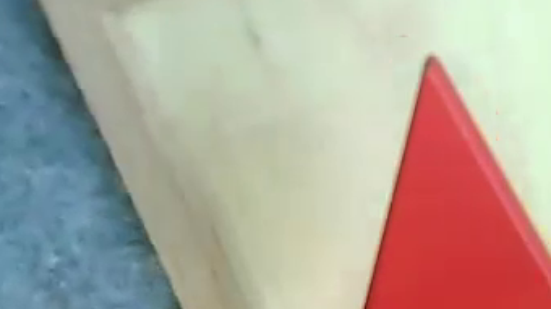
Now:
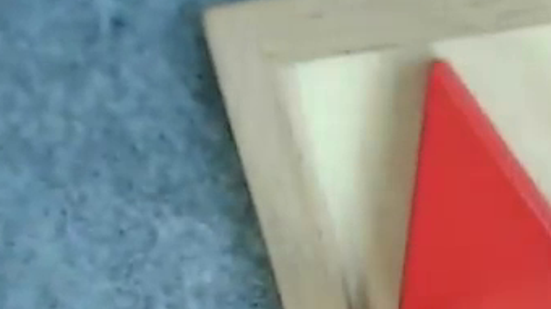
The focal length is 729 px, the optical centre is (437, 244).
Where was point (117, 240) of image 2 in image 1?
out of view
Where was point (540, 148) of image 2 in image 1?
[349, 62]
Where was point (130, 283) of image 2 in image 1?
[17, 234]
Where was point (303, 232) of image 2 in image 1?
[151, 160]
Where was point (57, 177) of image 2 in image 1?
out of view
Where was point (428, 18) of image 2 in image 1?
out of view
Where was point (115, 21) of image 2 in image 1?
out of view
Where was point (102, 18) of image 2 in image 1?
out of view
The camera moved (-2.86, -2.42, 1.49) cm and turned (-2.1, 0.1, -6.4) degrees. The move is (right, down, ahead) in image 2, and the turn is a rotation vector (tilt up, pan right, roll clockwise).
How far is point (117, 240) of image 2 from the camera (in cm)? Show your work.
In image 1: out of view, so can't triangulate
Depth by eye ≈ 13.0 cm
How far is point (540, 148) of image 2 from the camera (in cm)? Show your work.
In image 1: (349, 62)
Lens distortion: small
Without the rotation = (349, 62) rotated by (2.1, -0.1, 6.4) degrees = (369, 24)
Parallax in x = 369 − 540 = -171 px
Pixels from centre = 369 − 437 = -68 px
Depth = (focal length × move right − pixels from centre × move ahead) ÷ parallax = (729 × (-2.86) − (-68) × 1.49) ÷ (-171) = (-2084.94 − (-101.32)) ÷ (-171) = -1983.62 ÷ (-171) = 11.6 cm
